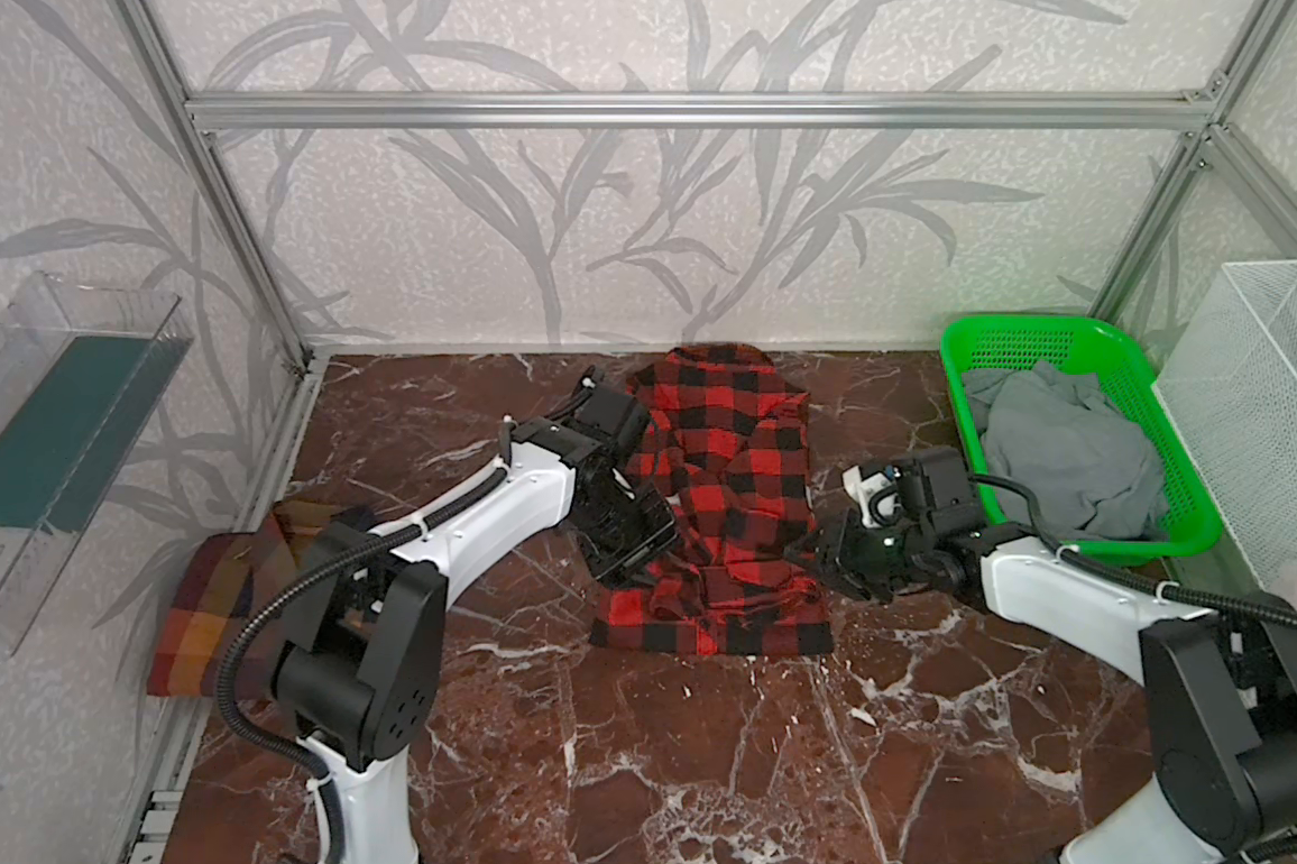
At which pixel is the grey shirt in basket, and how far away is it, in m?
(1064, 450), 1.064 m
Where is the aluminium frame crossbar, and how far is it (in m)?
(212, 116), 0.960 m
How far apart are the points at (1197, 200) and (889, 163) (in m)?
0.387
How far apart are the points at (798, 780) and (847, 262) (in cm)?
69.7
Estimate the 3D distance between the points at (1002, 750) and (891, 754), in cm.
11.8
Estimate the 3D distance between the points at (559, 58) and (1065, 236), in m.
0.725
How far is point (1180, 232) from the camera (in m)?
1.074
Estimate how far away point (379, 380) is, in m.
1.217
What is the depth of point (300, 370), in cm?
126.8
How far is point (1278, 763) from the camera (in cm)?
46.5
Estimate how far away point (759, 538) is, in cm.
99.7
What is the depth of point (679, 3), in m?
0.906
